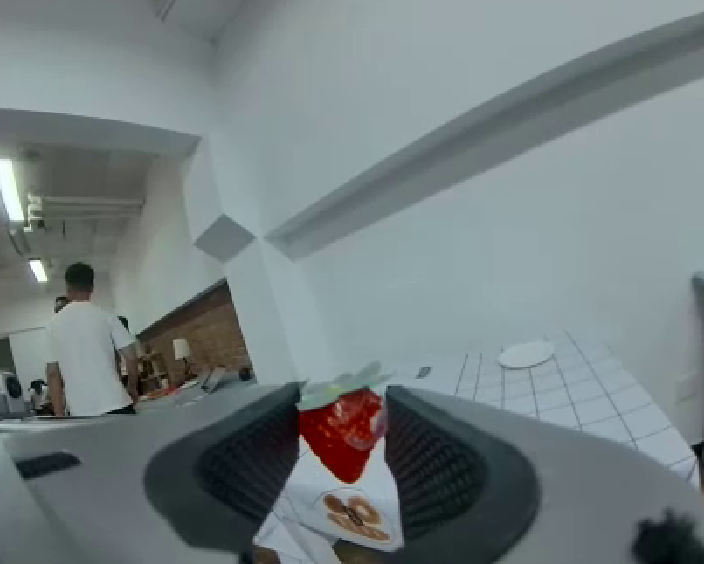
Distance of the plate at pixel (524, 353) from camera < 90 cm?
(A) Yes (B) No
A
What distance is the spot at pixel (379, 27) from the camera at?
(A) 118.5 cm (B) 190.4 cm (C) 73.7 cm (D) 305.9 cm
C
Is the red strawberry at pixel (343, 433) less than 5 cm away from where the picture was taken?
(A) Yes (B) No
B
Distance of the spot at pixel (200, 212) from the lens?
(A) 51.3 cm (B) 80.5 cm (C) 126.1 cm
C
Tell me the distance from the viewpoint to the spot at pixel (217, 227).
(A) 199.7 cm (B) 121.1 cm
B
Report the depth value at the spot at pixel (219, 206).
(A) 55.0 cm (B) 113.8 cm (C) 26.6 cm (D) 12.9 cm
B
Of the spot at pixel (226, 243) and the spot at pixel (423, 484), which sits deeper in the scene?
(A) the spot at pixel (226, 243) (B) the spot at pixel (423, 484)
A
